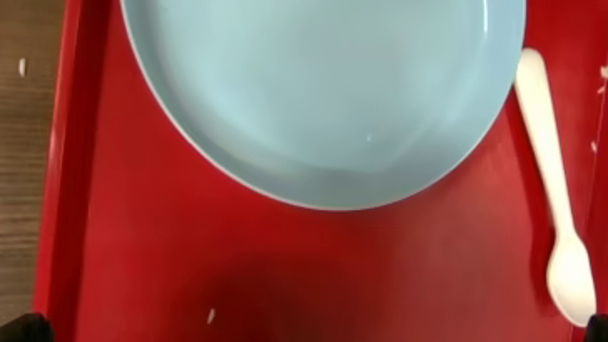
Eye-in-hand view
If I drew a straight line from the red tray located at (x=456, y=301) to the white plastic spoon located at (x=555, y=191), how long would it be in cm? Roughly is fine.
8

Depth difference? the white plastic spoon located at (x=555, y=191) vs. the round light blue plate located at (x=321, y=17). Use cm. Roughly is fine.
5

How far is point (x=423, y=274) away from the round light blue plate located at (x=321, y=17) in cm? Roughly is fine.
14

